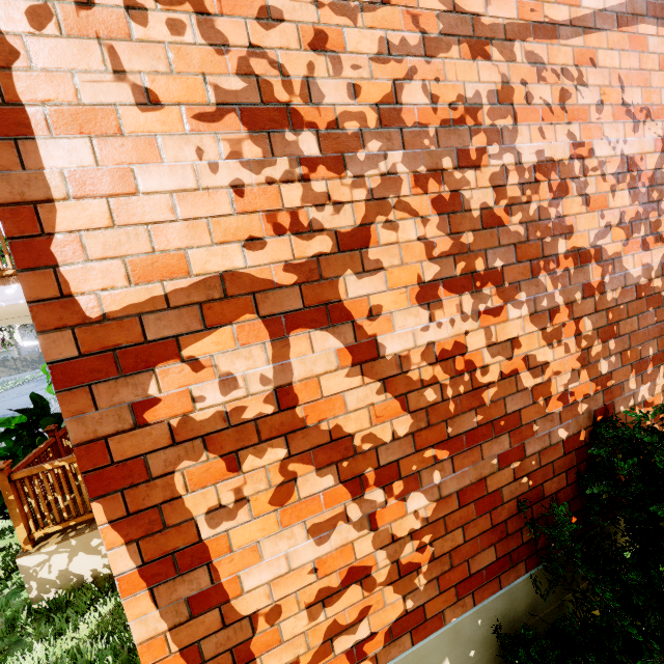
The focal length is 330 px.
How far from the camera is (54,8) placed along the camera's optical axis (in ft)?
4.28

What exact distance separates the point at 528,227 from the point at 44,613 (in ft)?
20.8

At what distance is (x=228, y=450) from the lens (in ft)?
5.38

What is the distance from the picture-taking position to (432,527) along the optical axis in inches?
83.2

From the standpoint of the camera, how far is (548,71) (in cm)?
223

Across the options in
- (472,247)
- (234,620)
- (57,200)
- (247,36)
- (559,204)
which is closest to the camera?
(57,200)

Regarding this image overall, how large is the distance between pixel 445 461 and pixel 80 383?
2.02m

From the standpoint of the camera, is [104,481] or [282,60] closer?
[104,481]

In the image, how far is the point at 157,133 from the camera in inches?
57.2

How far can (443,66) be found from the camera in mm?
1939

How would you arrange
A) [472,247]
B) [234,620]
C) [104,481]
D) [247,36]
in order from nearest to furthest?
[104,481], [247,36], [234,620], [472,247]

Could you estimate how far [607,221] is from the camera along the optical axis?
8.29ft

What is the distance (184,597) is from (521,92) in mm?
3484

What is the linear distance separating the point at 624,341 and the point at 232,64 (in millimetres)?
3320

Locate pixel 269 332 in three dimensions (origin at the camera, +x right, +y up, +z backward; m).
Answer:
(-0.32, 0.00, -1.68)

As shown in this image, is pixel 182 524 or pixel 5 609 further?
pixel 5 609

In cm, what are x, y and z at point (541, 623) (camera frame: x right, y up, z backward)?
(160, -222, -254)

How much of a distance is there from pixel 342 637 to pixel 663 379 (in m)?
3.30

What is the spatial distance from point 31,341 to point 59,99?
67062 mm

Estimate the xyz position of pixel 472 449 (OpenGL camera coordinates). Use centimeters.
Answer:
(93, -78, -219)

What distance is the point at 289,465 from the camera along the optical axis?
1.76m

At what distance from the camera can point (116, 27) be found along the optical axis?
4.52 ft
